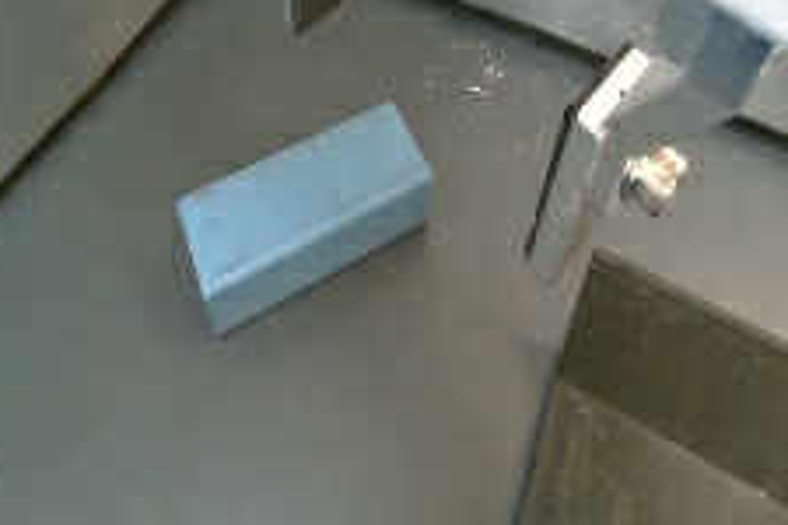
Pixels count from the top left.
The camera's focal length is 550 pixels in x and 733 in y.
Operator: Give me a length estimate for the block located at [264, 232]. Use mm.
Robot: Judging from the image, the block located at [264, 232] is about 97 mm long.
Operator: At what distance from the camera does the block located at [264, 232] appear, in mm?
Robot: The scene depth at the block located at [264, 232] is 217 mm.
